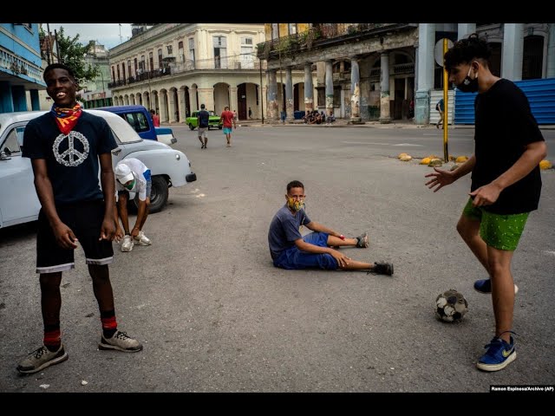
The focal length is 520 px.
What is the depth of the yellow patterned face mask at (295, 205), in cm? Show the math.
Opposite edges: (286, 204), (304, 204)
True span ≈ 18.0 cm
Span in the image = 304 − 286 = 18 px
Depth = focal length × true span / span in the image = 520 × 18.0 / 18 = 520.0 cm
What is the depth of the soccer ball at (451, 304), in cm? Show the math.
Opposite edges: (451, 288), (451, 323)
True span ≈ 25.3 cm
Span in the image = 323 − 288 = 35 px
Depth = focal length × true span / span in the image = 520 × 25.3 / 35 = 375.9 cm
